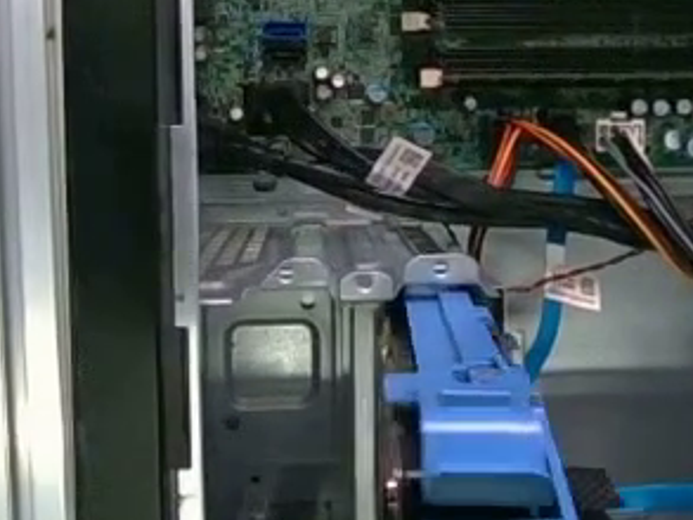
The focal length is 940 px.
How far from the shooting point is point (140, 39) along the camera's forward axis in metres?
0.195

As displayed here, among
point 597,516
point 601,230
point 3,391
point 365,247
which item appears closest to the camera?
point 597,516

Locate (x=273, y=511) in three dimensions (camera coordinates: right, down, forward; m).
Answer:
(-0.028, 0.096, 0.377)

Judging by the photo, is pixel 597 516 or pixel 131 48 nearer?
pixel 597 516

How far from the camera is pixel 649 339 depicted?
393mm

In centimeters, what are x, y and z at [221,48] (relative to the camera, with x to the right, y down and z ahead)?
(-4.7, -7.9, 34.6)

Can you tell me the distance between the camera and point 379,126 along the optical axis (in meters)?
0.354

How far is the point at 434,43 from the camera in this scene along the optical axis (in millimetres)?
343

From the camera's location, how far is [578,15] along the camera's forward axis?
0.345m

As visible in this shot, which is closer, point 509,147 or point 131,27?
point 131,27

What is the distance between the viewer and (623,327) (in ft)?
1.284

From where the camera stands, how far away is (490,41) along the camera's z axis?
1.131 ft

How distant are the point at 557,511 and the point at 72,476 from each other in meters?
0.117

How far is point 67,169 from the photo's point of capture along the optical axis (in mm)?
199

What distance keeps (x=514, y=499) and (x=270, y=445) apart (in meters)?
0.261

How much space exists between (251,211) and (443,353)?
201 mm

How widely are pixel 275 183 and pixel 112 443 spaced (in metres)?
0.172

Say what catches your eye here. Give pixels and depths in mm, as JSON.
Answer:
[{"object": "grey bay cage", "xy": [285, 351], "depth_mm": 380}]
